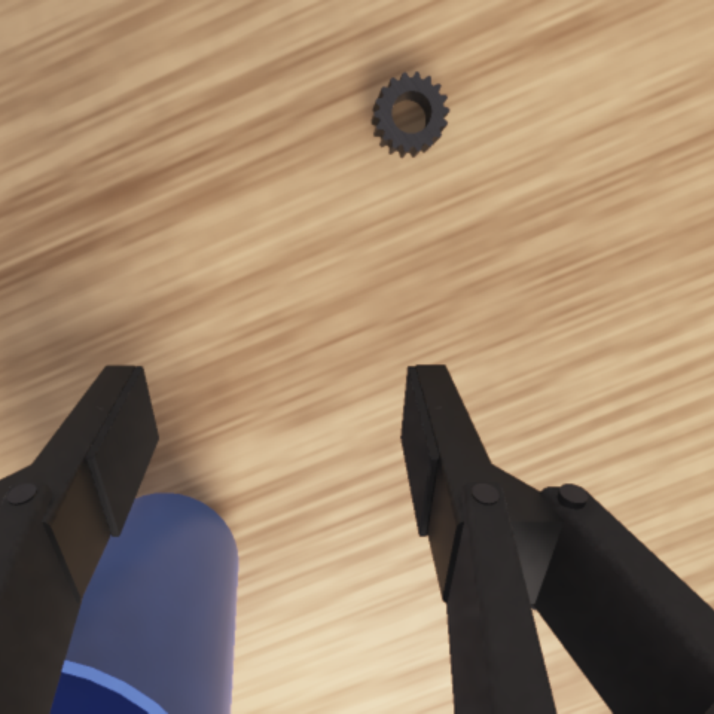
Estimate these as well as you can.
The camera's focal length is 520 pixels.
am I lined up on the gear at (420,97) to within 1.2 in No
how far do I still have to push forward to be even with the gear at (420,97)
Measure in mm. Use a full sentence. The axial distance from the jaws to the gear at (420,97) is 108 mm.
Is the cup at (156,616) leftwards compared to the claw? Yes
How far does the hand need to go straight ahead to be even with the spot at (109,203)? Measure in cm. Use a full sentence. Along where the gripper points, the separation between its tips and the spot at (109,203) is 9.8 cm.
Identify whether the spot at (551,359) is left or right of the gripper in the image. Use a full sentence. To grasp the spot at (551,359), the jaws have to slide right.
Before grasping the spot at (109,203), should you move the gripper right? No
